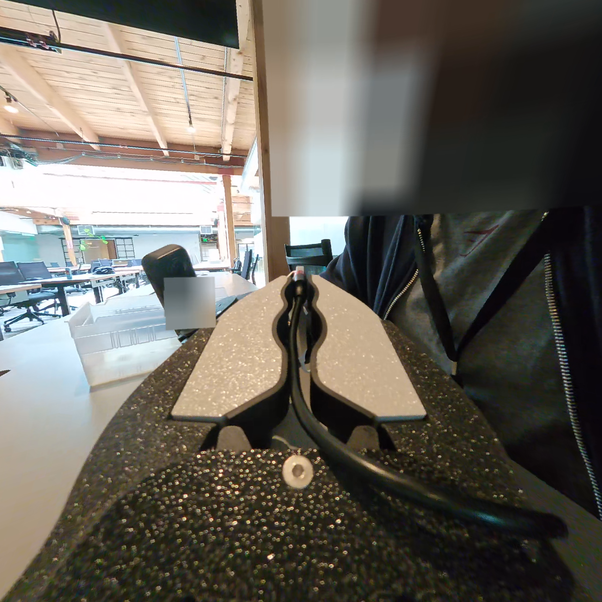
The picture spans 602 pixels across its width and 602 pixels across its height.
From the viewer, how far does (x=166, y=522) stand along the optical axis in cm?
4.2

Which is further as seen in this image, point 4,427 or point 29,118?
point 29,118

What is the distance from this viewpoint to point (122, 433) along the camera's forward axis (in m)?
0.059

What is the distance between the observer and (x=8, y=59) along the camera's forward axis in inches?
112.87

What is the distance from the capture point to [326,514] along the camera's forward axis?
4.3cm

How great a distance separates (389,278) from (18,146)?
7.070 metres

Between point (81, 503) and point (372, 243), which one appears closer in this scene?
point (81, 503)

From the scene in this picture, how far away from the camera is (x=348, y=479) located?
0.158 feet

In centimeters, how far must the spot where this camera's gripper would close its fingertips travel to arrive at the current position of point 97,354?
37.6

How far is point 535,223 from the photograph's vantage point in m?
0.209

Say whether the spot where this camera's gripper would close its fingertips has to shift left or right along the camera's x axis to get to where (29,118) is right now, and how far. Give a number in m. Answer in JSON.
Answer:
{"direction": "left", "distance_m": 4.673}

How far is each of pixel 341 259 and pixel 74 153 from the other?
7014mm

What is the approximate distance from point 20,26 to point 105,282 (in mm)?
2898

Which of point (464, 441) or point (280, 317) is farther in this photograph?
point (280, 317)

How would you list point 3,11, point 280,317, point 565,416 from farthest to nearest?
point 3,11, point 565,416, point 280,317

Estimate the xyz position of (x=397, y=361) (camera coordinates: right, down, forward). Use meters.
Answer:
(0.029, 0.019, 0.077)

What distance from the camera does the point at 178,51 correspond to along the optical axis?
308.0 cm

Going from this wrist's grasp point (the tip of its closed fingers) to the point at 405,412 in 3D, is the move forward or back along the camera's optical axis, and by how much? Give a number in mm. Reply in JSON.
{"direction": "back", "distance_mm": 79}

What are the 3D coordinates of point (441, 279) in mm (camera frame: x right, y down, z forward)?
(159, -24, 285)

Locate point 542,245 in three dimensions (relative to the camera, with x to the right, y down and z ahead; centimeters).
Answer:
(19.1, -4.3, 19.9)

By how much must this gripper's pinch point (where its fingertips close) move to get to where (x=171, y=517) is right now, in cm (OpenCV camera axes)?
(-2.1, 4.8, -10.0)

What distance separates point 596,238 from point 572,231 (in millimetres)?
14

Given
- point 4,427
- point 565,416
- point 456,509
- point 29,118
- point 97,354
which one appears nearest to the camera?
point 456,509

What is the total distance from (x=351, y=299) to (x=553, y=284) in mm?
196

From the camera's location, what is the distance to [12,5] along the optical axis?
7.957 ft

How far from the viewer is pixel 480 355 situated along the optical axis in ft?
0.833

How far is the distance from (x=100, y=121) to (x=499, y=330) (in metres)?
6.677
